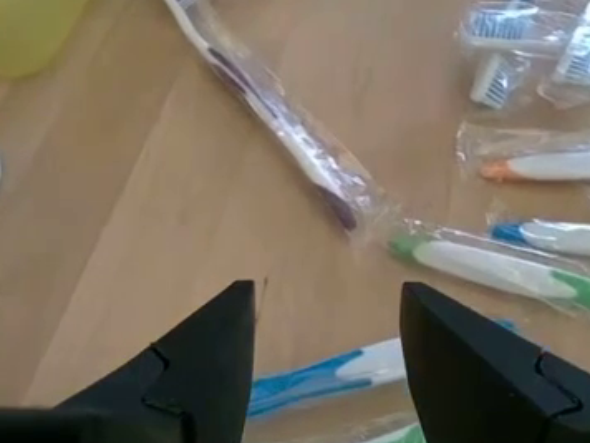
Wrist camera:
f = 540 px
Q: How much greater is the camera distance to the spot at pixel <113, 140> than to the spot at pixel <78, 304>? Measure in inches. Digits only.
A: 1.5
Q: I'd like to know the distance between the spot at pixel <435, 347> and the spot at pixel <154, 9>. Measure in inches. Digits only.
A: 10.5
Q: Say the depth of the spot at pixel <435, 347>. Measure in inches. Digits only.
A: 3.5
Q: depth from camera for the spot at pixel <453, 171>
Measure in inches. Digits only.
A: 9.5
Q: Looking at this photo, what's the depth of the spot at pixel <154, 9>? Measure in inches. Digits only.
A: 11.5
